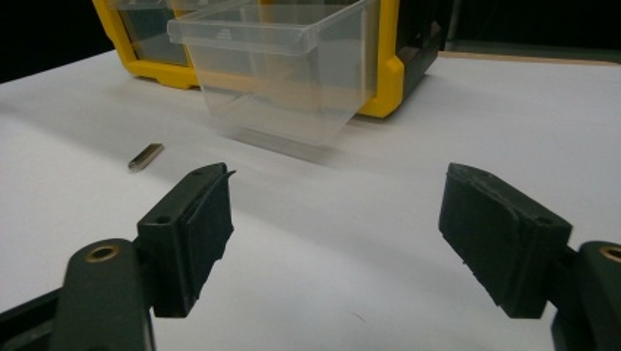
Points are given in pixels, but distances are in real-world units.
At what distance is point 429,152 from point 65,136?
34.6cm

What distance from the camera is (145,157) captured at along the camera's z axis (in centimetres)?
26.6

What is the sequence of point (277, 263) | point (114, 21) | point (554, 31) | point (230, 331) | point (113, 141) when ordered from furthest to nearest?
point (554, 31), point (114, 21), point (113, 141), point (277, 263), point (230, 331)

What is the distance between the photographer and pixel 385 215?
19.9cm

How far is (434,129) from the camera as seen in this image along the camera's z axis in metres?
0.280

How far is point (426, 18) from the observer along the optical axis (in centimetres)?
29.8

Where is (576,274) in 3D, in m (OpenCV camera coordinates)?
(0.053, 0.020, 0.063)

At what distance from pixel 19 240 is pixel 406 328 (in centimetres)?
23.6

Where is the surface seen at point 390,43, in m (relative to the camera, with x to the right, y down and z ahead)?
(0.062, -0.102, 0.245)

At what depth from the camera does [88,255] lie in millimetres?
64

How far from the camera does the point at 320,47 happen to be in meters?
0.185

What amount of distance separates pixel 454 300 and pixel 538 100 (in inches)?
10.28

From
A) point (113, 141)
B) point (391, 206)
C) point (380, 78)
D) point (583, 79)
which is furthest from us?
point (583, 79)

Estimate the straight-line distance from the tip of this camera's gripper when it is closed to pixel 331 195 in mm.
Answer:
107

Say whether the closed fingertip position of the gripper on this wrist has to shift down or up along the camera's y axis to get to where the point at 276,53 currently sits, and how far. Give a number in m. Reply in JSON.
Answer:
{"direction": "up", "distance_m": 0.076}

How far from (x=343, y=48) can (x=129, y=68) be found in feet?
1.181

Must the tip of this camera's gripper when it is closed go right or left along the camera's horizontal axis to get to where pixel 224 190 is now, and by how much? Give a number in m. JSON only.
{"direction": "left", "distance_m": 0.034}

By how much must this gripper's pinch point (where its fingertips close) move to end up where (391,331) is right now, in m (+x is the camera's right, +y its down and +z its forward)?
(0.027, 0.063, 0.028)

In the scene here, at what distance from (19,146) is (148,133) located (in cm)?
12.2

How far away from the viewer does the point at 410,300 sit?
152mm

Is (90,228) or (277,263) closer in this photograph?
(277,263)

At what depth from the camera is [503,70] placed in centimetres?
37.7

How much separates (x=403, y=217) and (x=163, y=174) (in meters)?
0.184

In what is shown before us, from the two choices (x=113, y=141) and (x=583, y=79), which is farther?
(x=583, y=79)

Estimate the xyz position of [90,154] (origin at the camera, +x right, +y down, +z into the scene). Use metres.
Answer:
(-0.198, -0.019, 0.284)

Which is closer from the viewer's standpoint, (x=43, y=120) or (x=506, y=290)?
(x=506, y=290)

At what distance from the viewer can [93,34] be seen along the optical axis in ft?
2.829
